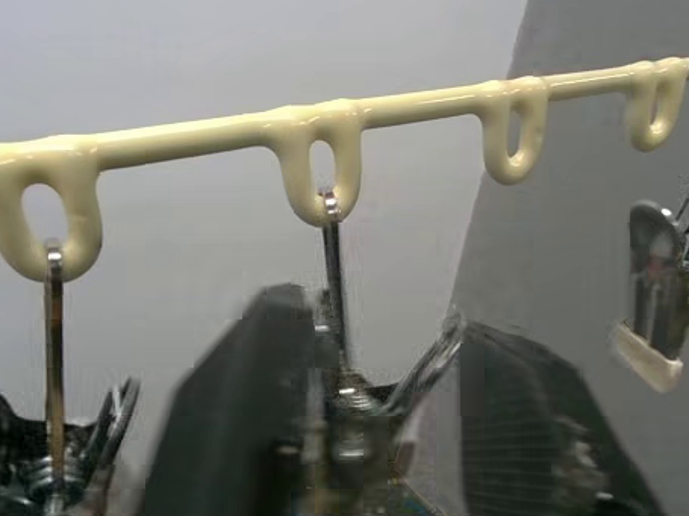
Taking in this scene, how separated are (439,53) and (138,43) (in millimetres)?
333

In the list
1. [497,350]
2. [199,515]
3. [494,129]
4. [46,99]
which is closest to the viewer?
[199,515]

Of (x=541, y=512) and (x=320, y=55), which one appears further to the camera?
(x=320, y=55)

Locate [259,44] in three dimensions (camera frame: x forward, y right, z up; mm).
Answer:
(608, -85, 213)

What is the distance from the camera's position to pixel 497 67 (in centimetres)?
73.4

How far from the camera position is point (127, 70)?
0.569 m

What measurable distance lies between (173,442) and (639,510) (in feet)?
0.169

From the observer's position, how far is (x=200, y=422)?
0.064m

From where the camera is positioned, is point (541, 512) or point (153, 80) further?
point (153, 80)

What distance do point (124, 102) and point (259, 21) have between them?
15.3cm

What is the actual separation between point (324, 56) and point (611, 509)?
2.060ft

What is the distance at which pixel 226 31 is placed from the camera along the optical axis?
589 millimetres

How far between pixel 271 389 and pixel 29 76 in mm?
571

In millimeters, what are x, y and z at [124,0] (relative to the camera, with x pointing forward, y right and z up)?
(538, -195, 228)

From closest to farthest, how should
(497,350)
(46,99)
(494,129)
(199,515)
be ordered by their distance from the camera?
1. (199,515)
2. (497,350)
3. (494,129)
4. (46,99)

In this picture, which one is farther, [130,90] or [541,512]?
[130,90]

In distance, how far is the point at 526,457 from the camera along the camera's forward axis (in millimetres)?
73

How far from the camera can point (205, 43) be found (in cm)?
58.7

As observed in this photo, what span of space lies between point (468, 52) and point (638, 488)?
71.1 centimetres

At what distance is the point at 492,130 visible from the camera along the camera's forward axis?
0.142 m

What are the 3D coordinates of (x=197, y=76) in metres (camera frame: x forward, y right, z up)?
(0.597, -0.146, 0.179)

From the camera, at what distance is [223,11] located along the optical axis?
0.580 meters

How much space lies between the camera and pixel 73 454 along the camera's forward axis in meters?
0.115
